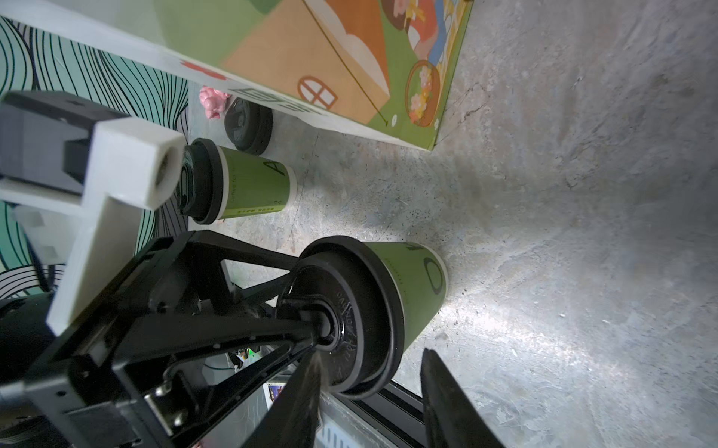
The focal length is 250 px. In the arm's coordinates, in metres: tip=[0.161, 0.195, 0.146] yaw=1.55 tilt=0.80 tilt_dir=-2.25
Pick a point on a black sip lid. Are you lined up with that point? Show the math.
Black sip lid: at (373, 310)
Where the gripper would land, going straight down: (366, 364)
Gap right in the image ≈ -0.019 m, after correcting for the viewing angle (in raw pixels, the point is right of the landing spot)
Gap up in the image ≈ 0.007 m
Image right, in the arm's axes = (cos(yaw), sin(yaw)) = (cos(1.55), sin(1.55)) = (0.021, 1.000)
Image up, in the arm's axes = (-sin(yaw), cos(yaw)) = (-1.000, 0.021)
Move = gap right × image right + gap up × image up = -0.019 × (0.021, 1.000) + 0.007 × (-1.000, 0.021) = (-0.007, -0.019) m
Target = tip + move = (0.161, 0.195) + (-0.007, -0.019) = (0.154, 0.176) m
Distance to move = √((-0.007)² + (-0.019)²) = 0.02025 m
Lined up (within 0.02 m)? 0.02025 ≥ 0.02, so no
